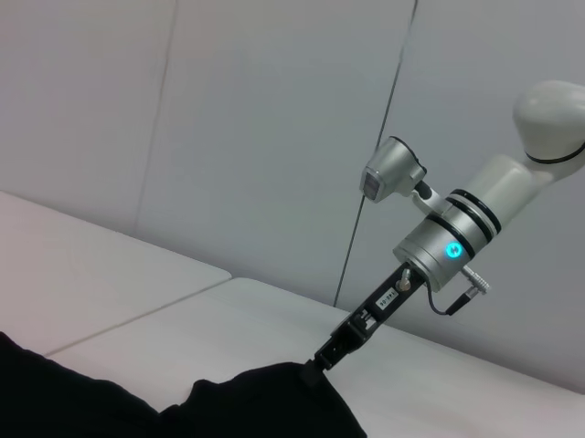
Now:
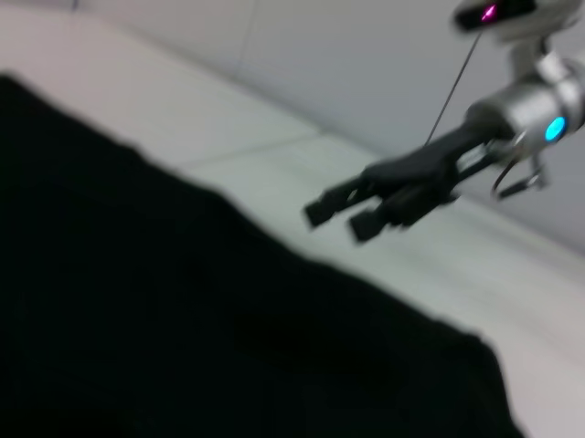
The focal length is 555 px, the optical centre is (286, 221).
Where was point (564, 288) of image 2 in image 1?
[516, 426]
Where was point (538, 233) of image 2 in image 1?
[471, 361]
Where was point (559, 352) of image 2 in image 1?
out of view
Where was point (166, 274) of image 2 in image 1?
out of view
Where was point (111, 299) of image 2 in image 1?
out of view
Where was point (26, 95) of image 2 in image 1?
out of view
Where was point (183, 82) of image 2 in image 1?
[62, 255]
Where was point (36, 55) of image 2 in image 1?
out of view
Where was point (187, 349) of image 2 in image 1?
out of view
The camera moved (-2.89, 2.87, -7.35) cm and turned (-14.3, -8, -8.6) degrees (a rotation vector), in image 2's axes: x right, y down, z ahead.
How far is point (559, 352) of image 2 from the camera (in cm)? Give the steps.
Match in image 1: out of view, so can't triangulate
Depth ~ 53.6 cm
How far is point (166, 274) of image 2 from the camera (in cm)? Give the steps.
Match in image 1: out of view, so can't triangulate
Depth ~ 43.5 cm
